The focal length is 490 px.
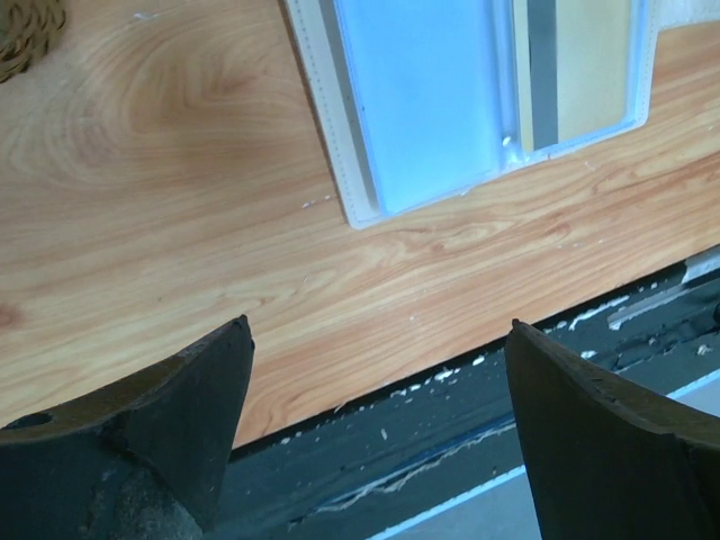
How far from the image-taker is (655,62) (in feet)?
0.744

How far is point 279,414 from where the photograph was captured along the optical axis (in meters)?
0.259

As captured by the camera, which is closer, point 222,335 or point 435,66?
point 222,335

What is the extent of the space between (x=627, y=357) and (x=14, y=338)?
352 mm

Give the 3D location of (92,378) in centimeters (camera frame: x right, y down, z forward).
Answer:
(-11.6, 4.8, 21.6)

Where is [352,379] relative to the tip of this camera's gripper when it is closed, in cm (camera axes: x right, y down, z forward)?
(-1.0, 4.0, 11.4)

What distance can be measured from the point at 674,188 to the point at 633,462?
25.3cm

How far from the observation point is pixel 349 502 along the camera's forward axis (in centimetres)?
30.3

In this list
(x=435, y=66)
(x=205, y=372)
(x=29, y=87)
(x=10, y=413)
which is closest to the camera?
(x=205, y=372)

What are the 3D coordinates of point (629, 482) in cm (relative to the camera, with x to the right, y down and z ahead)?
(4.2, 3.3, 7.3)

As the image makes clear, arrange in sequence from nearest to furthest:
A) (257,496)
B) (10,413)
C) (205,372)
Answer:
1. (205,372)
2. (10,413)
3. (257,496)

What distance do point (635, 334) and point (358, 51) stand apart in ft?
0.881

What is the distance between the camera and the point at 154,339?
0.216 m

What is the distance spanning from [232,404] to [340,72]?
0.409ft

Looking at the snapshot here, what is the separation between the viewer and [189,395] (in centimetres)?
10.0

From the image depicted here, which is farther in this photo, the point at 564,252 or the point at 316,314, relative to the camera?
the point at 564,252

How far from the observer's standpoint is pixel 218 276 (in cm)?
21.1

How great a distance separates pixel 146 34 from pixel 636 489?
18.3 cm

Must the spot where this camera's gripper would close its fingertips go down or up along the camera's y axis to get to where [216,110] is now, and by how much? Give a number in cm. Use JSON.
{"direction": "up", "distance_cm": 7.7}

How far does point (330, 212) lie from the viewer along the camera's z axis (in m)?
0.213

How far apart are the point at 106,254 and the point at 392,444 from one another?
0.637 feet

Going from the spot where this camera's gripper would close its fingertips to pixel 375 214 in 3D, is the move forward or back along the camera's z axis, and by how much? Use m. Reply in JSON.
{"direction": "forward", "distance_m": 0.066}

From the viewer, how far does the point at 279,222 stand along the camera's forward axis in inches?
8.20

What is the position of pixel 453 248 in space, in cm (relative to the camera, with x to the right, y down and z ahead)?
(4.7, -1.1, 24.2)

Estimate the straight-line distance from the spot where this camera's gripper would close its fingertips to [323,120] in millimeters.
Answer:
89

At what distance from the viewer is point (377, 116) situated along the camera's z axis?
0.191 m

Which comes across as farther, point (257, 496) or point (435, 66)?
point (257, 496)
